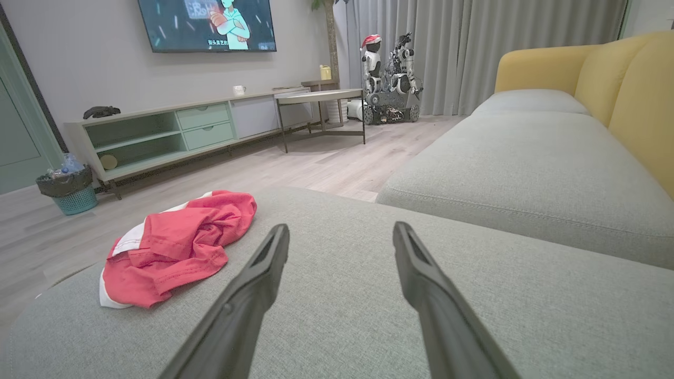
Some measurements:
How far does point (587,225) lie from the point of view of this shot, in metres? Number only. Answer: 0.411
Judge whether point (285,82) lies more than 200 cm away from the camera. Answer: yes
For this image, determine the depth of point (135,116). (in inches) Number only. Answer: 64.9
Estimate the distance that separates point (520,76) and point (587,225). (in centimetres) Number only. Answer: 245.5
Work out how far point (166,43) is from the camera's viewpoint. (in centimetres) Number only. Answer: 183.9
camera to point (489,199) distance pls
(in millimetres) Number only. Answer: 496
